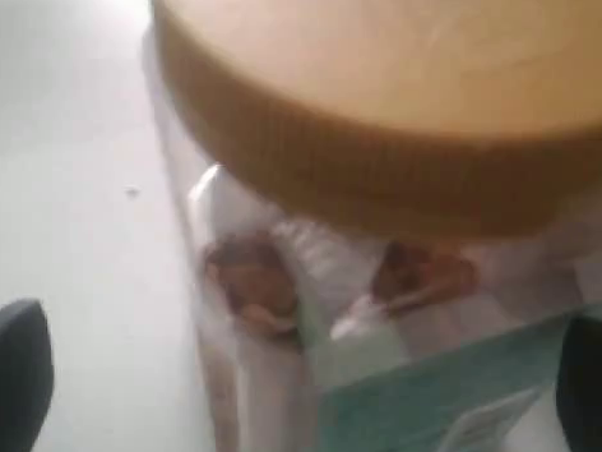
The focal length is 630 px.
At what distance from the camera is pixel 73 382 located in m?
0.221

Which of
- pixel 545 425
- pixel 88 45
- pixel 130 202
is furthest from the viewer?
pixel 88 45

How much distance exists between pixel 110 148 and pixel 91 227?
4.3cm

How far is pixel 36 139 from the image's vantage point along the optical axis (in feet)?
0.934

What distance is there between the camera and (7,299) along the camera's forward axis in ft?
0.783

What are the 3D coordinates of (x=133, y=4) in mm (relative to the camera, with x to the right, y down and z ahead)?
(-92, -122, 346)

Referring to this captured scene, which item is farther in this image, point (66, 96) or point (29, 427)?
point (66, 96)

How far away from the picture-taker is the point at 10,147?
282 millimetres

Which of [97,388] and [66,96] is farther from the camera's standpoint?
[66,96]

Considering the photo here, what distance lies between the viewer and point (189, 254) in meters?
0.252

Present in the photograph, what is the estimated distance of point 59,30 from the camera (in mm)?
329

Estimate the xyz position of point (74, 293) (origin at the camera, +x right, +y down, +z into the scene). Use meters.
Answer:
(-0.085, 0.025, 0.241)

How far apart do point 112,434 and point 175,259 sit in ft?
0.223

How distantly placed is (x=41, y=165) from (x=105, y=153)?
0.027 m

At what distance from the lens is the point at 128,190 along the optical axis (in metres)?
0.270

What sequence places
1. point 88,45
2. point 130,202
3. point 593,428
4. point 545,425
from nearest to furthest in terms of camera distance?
point 593,428, point 545,425, point 130,202, point 88,45

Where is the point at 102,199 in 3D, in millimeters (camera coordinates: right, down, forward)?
(-83, -11, 267)

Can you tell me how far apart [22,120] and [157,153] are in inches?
2.58

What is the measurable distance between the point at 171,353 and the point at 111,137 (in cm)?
11.1

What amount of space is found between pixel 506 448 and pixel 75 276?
16.7 cm

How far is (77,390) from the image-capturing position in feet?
0.721

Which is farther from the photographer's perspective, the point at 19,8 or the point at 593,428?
the point at 19,8

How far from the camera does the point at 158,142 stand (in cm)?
28.7
